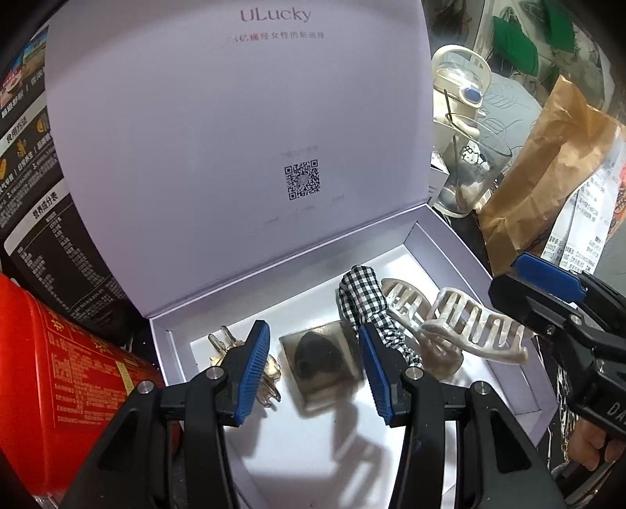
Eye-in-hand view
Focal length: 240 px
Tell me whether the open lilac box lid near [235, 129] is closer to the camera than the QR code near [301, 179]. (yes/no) Yes
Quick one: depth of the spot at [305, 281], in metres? 0.176 metres
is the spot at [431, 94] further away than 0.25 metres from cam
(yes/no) No
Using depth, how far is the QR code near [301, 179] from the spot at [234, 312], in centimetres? 9.8 centimetres
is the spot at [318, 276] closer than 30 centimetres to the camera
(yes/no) Yes
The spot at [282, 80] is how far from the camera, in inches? 3.3 inches
